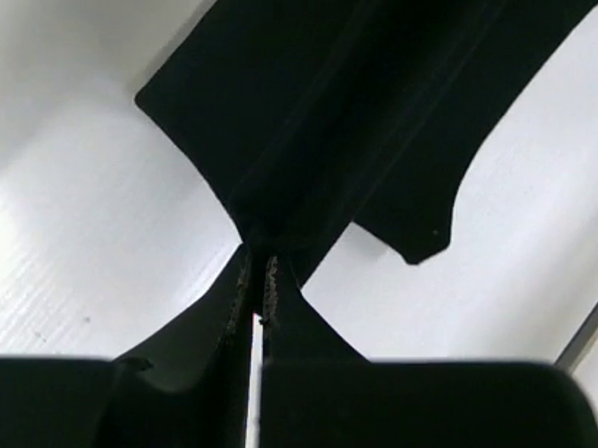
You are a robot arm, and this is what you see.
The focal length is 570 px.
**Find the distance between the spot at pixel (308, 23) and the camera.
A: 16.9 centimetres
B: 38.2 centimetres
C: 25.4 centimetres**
C: 25.4 centimetres

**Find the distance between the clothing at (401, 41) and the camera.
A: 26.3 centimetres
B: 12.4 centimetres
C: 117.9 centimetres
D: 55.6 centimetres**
A: 26.3 centimetres

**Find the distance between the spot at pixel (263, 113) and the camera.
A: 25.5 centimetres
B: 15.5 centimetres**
A: 25.5 centimetres

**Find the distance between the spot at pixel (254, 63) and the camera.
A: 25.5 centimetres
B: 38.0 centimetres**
A: 25.5 centimetres

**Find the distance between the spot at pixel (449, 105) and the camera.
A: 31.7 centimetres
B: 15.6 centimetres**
A: 31.7 centimetres

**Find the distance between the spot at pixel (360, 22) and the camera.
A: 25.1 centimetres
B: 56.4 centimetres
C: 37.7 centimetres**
A: 25.1 centimetres

